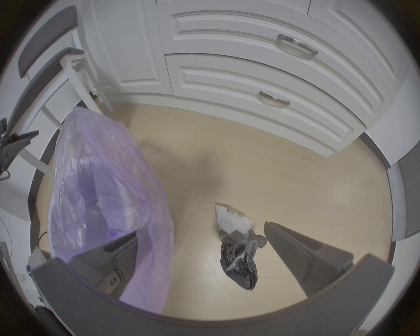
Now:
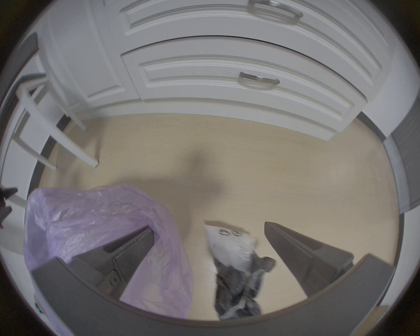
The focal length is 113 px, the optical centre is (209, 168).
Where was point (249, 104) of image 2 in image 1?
[263, 116]
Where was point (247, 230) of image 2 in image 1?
[247, 216]
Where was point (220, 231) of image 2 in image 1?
[227, 209]
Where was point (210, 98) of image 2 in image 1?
[232, 107]
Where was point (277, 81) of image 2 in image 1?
[288, 103]
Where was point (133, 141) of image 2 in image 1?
[160, 130]
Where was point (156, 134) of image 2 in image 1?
[182, 127]
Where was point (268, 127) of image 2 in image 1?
[276, 138]
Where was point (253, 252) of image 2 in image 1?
[251, 229]
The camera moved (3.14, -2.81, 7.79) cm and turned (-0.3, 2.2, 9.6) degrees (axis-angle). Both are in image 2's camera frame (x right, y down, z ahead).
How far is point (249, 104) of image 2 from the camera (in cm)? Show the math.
Same point in image 1: (263, 116)
Lens distortion: too large to triangulate
Estimated depth ≈ 32.4 cm
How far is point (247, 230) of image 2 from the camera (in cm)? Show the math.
Same point in image 1: (247, 216)
Lens distortion: too large to triangulate
Estimated depth ≈ 24.4 cm
